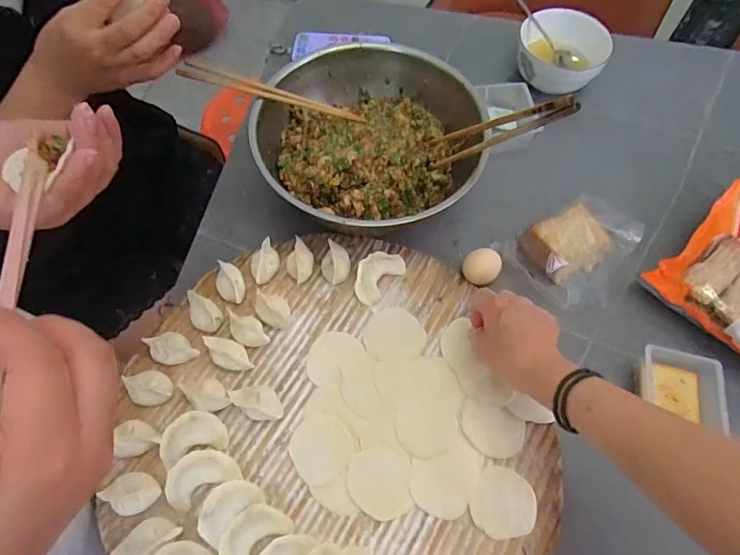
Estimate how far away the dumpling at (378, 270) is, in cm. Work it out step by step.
Edges: (399, 255), (357, 299)
Actual span ≈ 6.8 cm
Span in the image = sqrt((399 - 357)^2 + (299 - 255)^2) = 61 px
Focal length ≈ 470 px
Depth = focal length * actual span / span in the image = 470 * 6.8 / 61 = 52.4 cm
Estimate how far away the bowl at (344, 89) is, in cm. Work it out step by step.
Edges: (250, 150), (489, 151)
Actual span ≈ 29.2 cm
Span in the image = sqrt((489 - 250)^2 + (151 - 150)^2) = 239 px
Depth = focal length * actual span / span in the image = 470 * 29.2 / 239 = 57.4 cm
